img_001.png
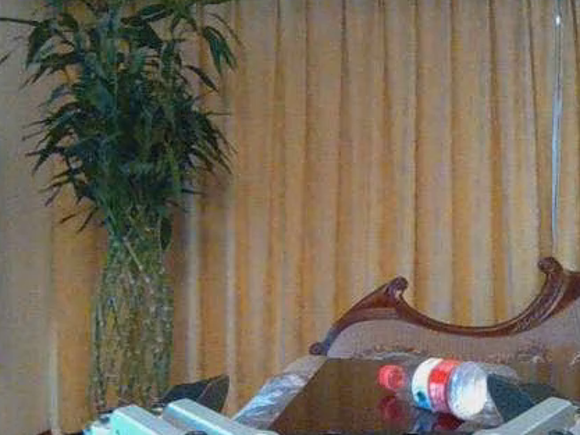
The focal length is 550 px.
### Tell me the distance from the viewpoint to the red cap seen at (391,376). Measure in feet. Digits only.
2.3

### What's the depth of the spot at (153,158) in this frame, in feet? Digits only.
7.0

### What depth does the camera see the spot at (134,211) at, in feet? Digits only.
7.0

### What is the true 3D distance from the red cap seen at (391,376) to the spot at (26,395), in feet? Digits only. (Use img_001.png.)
8.4

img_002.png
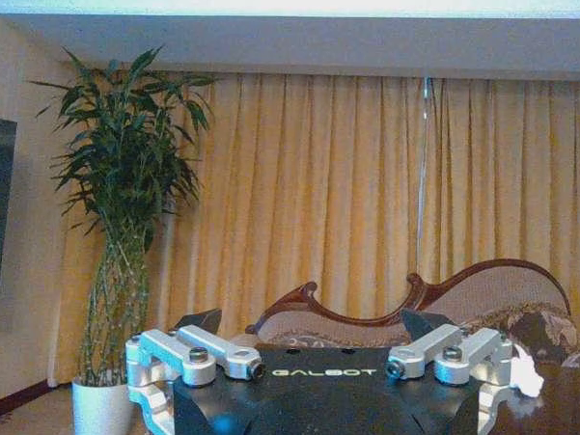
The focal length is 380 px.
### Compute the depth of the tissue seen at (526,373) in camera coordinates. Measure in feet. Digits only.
2.2

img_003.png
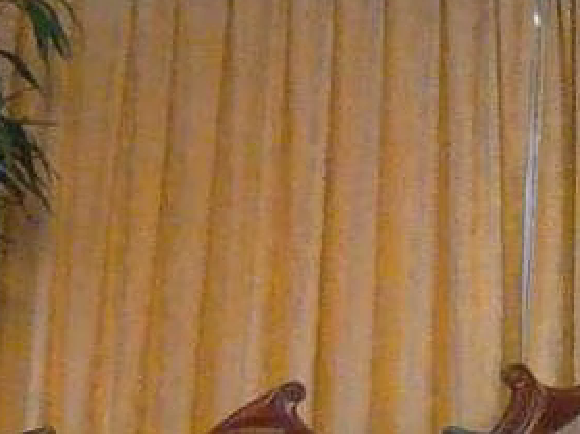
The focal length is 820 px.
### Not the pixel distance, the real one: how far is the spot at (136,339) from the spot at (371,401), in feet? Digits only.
2.5

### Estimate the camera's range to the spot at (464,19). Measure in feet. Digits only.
9.0

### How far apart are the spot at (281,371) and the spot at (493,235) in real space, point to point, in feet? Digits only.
2.6

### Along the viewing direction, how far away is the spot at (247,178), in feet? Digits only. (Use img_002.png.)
8.9

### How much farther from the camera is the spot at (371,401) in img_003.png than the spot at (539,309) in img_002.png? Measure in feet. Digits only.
2.8

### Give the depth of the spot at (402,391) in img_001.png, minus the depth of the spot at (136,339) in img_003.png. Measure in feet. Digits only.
-6.4

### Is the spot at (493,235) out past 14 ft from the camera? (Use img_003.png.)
No.

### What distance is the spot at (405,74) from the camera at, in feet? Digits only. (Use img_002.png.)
8.6

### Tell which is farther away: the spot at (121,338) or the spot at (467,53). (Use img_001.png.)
spot at (467,53)

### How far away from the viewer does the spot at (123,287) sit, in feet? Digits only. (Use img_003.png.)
8.7

